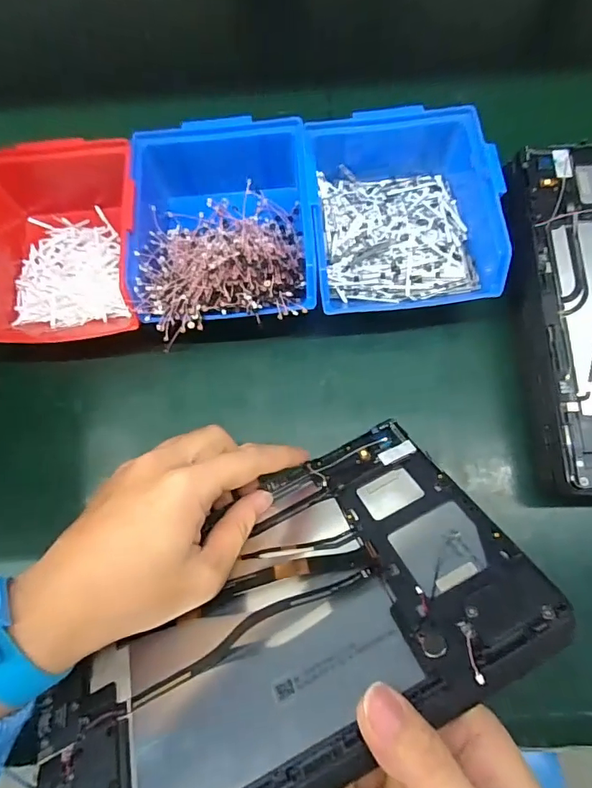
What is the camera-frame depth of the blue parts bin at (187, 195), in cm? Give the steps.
Edges: (288, 117), (288, 311)
True span across the view ≈ 13.8 cm
Span in pixels = 311 - 117 = 194 px
Focal length ≈ 480 px
Distance = focal length * true span / span in pixels = 480 * 13.8 / 194 = 34.1 cm
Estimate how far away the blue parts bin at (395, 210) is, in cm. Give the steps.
Edges: (407, 107), (407, 310)
True span across the view ≈ 14.6 cm
Span in pixels = 310 - 107 = 203 px
Distance = focal length * true span / span in pixels = 480 * 14.6 / 203 = 34.5 cm
